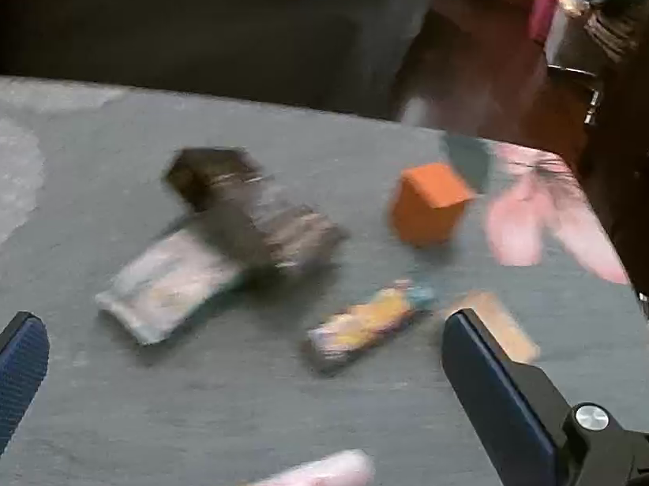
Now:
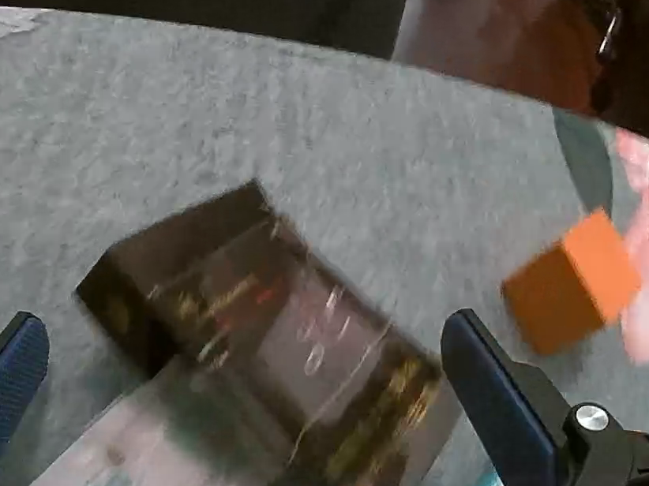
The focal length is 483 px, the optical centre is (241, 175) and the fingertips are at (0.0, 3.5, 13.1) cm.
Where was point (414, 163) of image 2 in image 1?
[333, 158]
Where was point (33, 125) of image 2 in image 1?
[130, 140]
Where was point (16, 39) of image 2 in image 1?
[114, 102]
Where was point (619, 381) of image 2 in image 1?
[490, 271]
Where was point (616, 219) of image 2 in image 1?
[489, 188]
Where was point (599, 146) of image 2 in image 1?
[481, 150]
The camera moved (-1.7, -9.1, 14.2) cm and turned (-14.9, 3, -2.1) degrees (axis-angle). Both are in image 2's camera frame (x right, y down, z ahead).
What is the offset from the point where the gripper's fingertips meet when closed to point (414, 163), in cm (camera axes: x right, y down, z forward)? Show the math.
In image 1: (333, 158)
Lens distortion: small
Corrected for the turn = (333, 158) rotated by (14.9, -3, 2.1) degrees = (313, 32)
Shift in y = 32 - 163 = -131 px
Pixels from centre = 32 - 175 = -143 px
Depth = (focal length * move down - pixels from centre * move ahead) / shift = (483 * (-9.1) - (-143) * 14.2) / (-131) = (-4395.3 - (-2030.6)) / (-131) = -2364.7 / (-131) = 18.1 cm
Right of the camera ~ 6.8 cm
Down from the camera ~ -0.5 cm
Offset = (right, down, depth) - fingertips = (6.8, -0.5, 18.1) - (0.0, 3.5, 13.1) = (6.8, -4.0, 5.0) cm
Between the fingers? no
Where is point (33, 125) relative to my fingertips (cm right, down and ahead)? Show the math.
In image 1: (130, 140)
Lens distortion: noticeable, but triangulation still works here
Corrected for the turn = (130, 140) rotated by (14.9, -3, 2.1) degrees = (100, 2)
Shift in y = 2 - 125 = -123 px
Pixels from centre = 2 - 175 = -173 px
Depth = (focal length * move down - pixels from centre * move ahead) / shift = (483 * (-9.1) - (-173) * 14.2) / (-123) = (-4395.3 - (-2456.6)) / (-123) = -1938.7 / (-123) = 15.8 cm
Right of the camera ~ -7.3 cm
Down from the camera ~ -1.7 cm
Offset = (right, down, depth) - fingertips = (-7.3, -1.7, 15.8) - (0.0, 3.5, 13.1) = (-7.3, -5.2, 2.7) cm
Between the fingers? no
